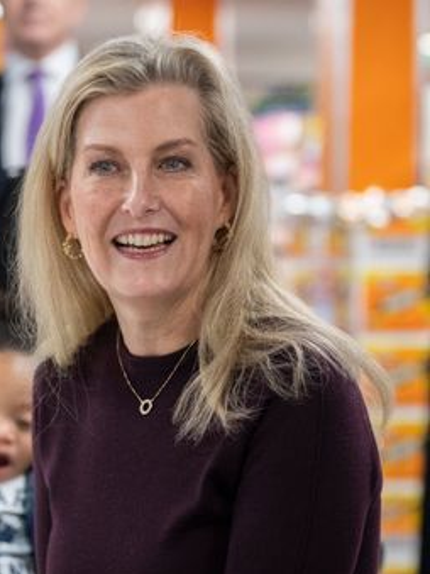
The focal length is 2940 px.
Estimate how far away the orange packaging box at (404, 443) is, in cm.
1166.3
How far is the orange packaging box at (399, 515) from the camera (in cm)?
1159.4
